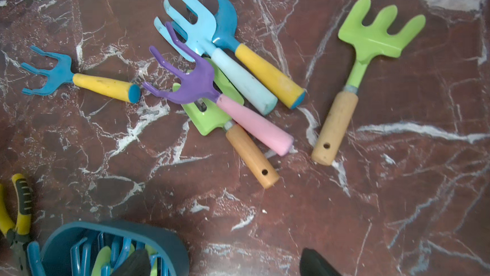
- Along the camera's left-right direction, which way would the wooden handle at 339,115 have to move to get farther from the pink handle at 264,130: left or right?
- right
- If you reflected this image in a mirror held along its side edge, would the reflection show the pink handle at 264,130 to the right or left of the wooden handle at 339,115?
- right
